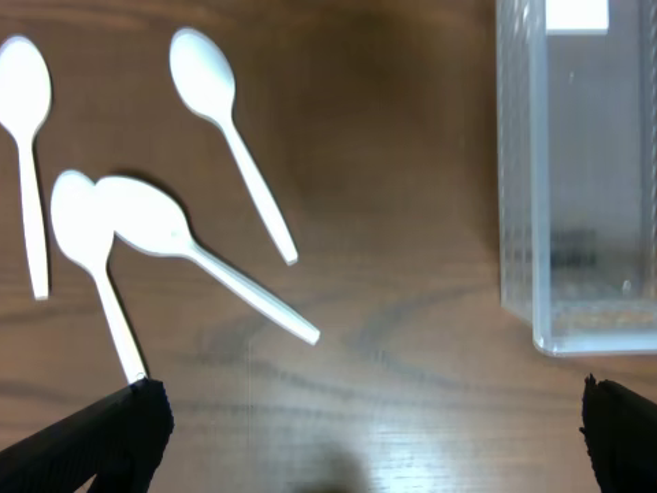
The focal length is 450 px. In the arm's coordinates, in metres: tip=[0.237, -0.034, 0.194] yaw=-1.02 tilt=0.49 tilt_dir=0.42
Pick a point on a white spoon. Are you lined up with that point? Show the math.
White spoon: at (81, 225)
Spot straight below the gripper: (347, 305)
Gap right in the image ~ -0.173 m
Gap up in the image ~ 0.050 m
Image right, in the arm's axes = (cos(yaw), sin(yaw)) = (cos(-1.02), sin(-1.02)) = (0.523, -0.852)
Image up, in the arm's axes = (-sin(yaw), cos(yaw)) = (0.852, 0.523)
Move = gap right * image right + gap up * image up = -0.173 * (0.523, -0.852) + 0.050 * (0.852, 0.523) = (-0.048, 0.174) m
Target = tip + move = (0.237, -0.034) + (-0.048, 0.174) = (0.189, 0.140) m
Length of the move = sqrt((-0.048)**2 + 0.174**2) = 0.180 m
Lined up (within 0.02 m)? 0.180 >= 0.02, so no
